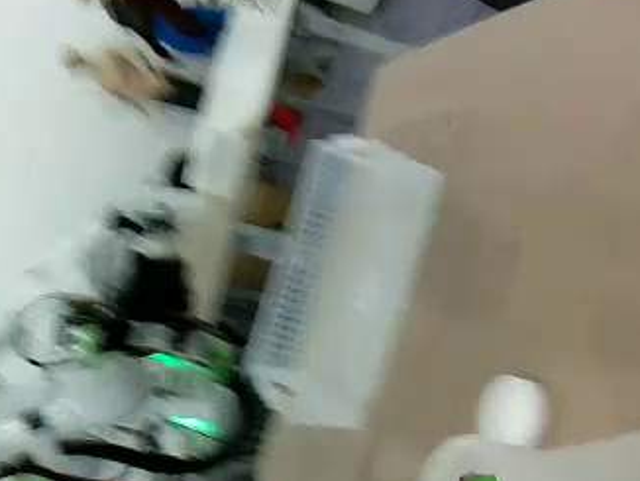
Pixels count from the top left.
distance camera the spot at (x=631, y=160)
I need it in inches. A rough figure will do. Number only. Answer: 17
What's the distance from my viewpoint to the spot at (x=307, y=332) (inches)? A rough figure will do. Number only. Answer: 34
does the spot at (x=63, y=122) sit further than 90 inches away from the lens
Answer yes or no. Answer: Yes.
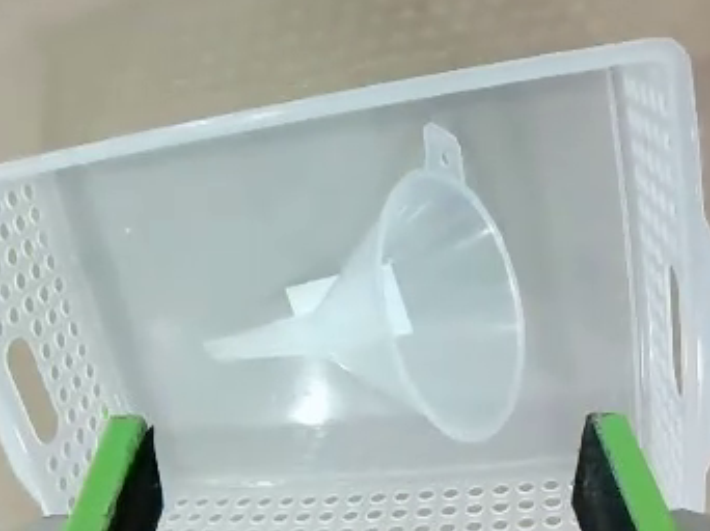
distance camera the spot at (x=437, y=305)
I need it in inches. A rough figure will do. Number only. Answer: 13
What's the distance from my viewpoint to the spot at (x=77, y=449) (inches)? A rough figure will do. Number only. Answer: 14
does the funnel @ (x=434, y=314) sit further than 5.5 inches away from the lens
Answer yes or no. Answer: Yes.
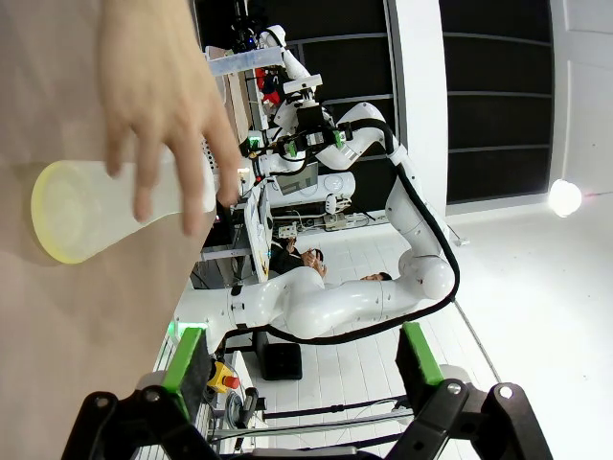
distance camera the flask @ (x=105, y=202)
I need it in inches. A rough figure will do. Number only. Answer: 15
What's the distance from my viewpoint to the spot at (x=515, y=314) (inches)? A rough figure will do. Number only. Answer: 126
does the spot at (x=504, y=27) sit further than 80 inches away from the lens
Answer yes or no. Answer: Yes.
